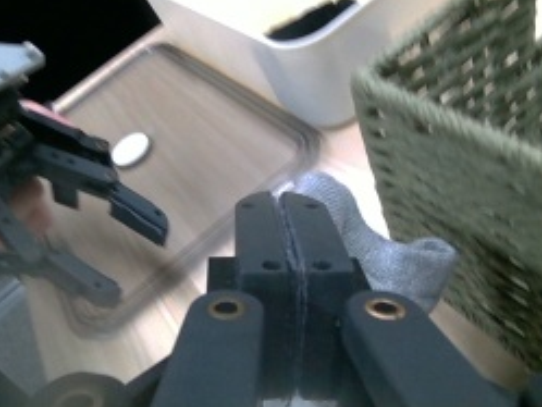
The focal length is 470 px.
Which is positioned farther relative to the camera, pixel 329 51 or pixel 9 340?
pixel 9 340

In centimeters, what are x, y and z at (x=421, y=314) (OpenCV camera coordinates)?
(2.2, 1.6, 7.1)

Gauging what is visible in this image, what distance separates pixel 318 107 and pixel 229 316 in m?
0.256

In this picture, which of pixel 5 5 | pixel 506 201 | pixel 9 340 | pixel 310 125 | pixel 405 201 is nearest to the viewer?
pixel 506 201

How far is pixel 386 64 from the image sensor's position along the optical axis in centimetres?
16.7

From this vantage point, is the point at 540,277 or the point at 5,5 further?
the point at 5,5

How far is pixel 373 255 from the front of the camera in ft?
0.494

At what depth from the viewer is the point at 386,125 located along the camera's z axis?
0.165 metres

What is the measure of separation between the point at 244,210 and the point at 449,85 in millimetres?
126

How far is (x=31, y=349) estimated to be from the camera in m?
1.219

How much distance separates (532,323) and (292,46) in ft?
0.596

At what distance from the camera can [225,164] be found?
0.343 m

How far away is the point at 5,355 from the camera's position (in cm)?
123.8

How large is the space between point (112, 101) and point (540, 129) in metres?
0.374

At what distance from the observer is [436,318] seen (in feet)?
0.731

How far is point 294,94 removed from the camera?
0.312m

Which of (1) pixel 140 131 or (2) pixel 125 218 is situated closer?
(2) pixel 125 218

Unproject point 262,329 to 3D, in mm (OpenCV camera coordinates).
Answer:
(-1, 18, 67)

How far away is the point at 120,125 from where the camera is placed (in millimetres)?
433

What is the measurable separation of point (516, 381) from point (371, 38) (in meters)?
0.198

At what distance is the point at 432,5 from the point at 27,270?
0.284m

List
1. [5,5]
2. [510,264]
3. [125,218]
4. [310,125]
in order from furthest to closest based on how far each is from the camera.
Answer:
1. [5,5]
2. [310,125]
3. [125,218]
4. [510,264]

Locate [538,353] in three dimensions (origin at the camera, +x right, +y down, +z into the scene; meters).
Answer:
(0.100, 0.056, 0.184)
